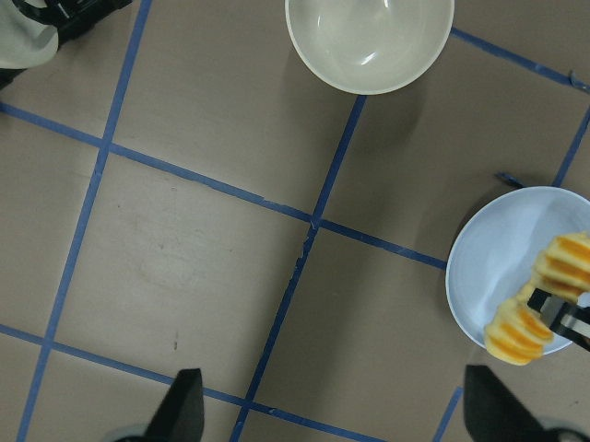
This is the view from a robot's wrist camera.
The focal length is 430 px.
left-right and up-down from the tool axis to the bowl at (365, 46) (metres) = 0.056 to the right / 0.207 up
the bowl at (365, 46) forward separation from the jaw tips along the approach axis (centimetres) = 30.8
